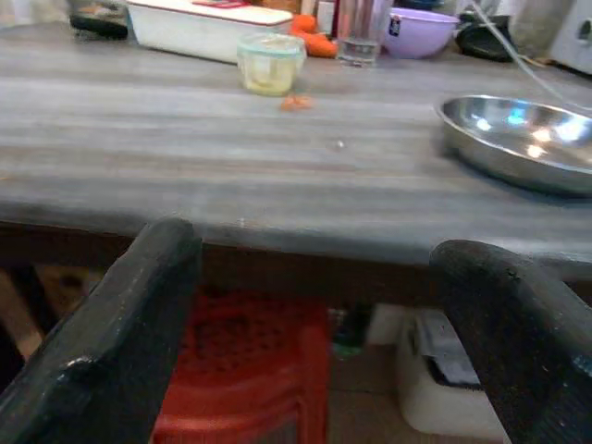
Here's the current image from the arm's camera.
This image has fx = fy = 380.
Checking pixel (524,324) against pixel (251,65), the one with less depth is pixel (524,324).
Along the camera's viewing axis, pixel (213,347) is 43.9 centimetres out.
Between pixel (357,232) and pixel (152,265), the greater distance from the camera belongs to pixel (357,232).
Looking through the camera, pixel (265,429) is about 46.2 centimetres away.
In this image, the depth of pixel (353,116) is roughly 36.0 centimetres.
